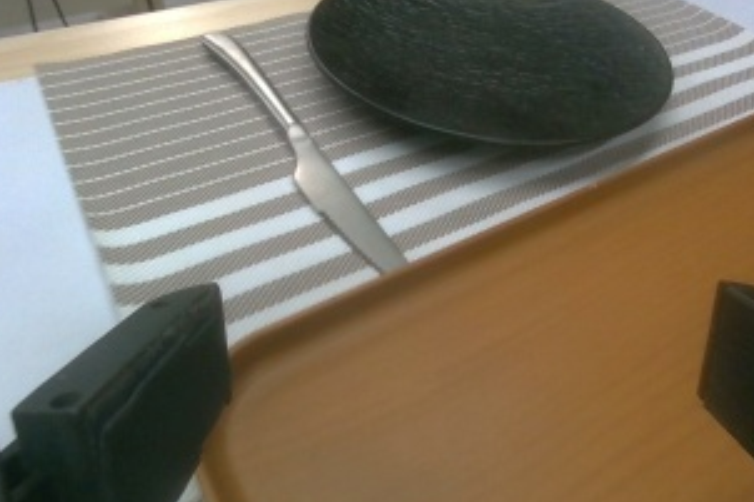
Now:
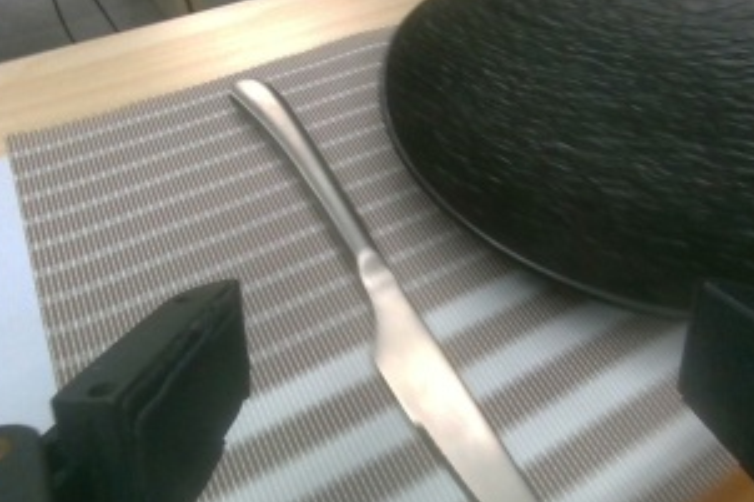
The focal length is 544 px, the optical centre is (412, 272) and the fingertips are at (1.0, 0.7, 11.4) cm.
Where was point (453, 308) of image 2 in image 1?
[353, 158]
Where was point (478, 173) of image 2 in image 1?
[374, 80]
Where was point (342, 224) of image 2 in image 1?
[278, 113]
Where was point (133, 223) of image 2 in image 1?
[129, 114]
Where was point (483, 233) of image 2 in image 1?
[381, 106]
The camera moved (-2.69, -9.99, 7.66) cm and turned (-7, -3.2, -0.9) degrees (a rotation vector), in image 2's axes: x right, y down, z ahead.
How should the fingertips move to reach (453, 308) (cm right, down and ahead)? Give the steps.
Same point in image 1: (353, 158)
Lens distortion: small
With the camera's turn undone = (353, 158) rotated by (7, 3.2, 0.9) degrees = (385, 86)
Shift in y = 86 - 308 = -222 px
Pixels from centre = 86 - 272 = -186 px
Depth = (focal length * move down - pixels from centre * move ahead) / shift = (544 * (-9.99) - (-186) * 7.66) / (-222) = (-5434.56 - (-1424.76)) / (-222) = -4009.8 / (-222) = 18.1 cm
Right of the camera = (x - centre x) * depth / focal length = (453 - 412) * 18.1 / 544 = 1.4 cm
Down from the camera = (y - centre y) * depth / focal length = (308 - 272) * 18.1 / 544 = 1.2 cm
From the fingertips = (right, down, depth) - fingertips = (1.4, 1.2, 18.1) - (1.0, 0.7, 11.4) = (0.4, 0.5, 6.7) cm
Would closing now pinch that exact spot? no
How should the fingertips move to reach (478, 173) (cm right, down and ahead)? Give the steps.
Same point in image 1: (374, 80)
Lens distortion: small
With the camera's turn undone = (374, 80) rotated by (7, 3.2, 0.9) degrees = (407, 2)
Shift in y = 2 - 173 = -171 px
Pixels from centre = 2 - 272 = -270 px
Depth = (focal length * move down - pixels from centre * move ahead) / shift = (544 * (-9.99) - (-270) * 7.66) / (-171) = (-5434.56 - (-2068.2)) / (-171) = -3366.36 / (-171) = 19.7 cm
Right of the camera = (x - centre x) * depth / focal length = (478 - 412) * 19.7 / 544 = 2.4 cm
Down from the camera = (y - centre y) * depth / focal length = (173 - 272) * 19.7 / 544 = -3.6 cm
From the fingertips = (right, down, depth) - fingertips = (2.4, -3.6, 19.7) - (1.0, 0.7, 11.4) = (1.4, -4.3, 8.3) cm
Would closing now pinch that exact spot? no
